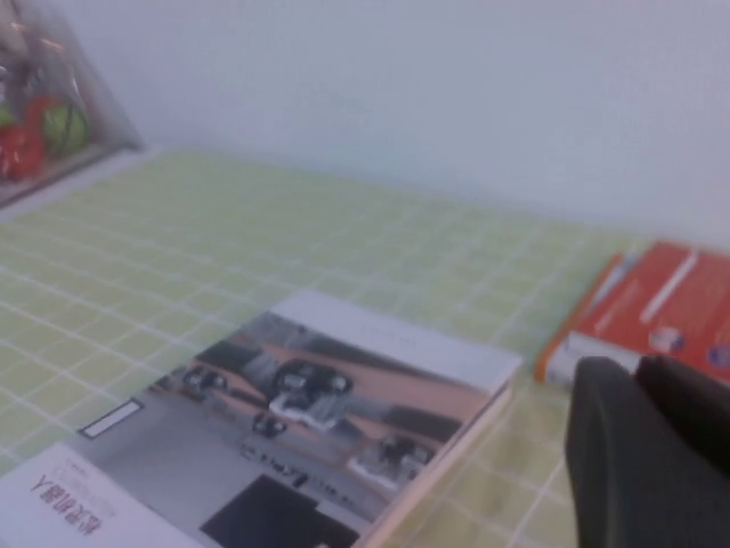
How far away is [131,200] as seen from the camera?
2.998 feet

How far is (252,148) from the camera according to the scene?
3.205 feet

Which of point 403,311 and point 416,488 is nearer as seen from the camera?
point 416,488

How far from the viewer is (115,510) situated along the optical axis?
39.6 centimetres

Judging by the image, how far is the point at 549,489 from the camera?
0.419 m

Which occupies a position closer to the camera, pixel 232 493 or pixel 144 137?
pixel 232 493

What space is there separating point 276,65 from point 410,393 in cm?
53.9

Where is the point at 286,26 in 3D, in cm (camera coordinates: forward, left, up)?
(81.1, 8.1, 29.8)

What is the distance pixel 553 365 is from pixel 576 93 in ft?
0.930

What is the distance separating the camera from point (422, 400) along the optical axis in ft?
1.502

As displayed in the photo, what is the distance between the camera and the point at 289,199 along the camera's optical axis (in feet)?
2.821

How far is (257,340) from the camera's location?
54.2 cm

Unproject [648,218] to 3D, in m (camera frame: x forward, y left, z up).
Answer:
(0.670, -0.282, 0.061)

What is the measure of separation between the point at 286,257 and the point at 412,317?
0.603 feet

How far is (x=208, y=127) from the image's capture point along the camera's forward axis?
3.323ft

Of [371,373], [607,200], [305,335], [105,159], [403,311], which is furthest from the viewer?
[105,159]

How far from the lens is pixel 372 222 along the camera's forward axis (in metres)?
0.779

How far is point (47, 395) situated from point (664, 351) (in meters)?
0.463

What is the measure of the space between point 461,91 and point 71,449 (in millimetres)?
502

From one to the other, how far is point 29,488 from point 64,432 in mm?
93

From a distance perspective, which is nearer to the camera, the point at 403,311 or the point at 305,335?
the point at 305,335

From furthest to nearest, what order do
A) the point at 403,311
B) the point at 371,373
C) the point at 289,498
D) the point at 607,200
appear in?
the point at 607,200 > the point at 403,311 > the point at 371,373 > the point at 289,498

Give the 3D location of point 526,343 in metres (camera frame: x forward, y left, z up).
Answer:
(0.551, -0.136, -0.049)
